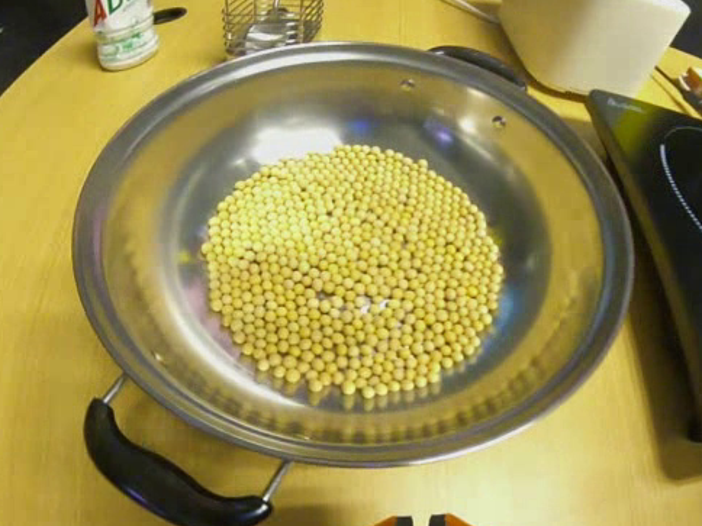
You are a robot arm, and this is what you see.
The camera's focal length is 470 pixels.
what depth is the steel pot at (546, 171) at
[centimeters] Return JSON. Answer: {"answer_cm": 26.5}
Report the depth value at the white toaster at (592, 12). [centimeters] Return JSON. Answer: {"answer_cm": 31.9}
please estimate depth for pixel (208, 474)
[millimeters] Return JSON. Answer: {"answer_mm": 201}
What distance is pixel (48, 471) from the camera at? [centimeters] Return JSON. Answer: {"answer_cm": 19.0}
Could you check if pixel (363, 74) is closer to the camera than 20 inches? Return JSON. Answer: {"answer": true}
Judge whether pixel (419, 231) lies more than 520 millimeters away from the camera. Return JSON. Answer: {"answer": false}
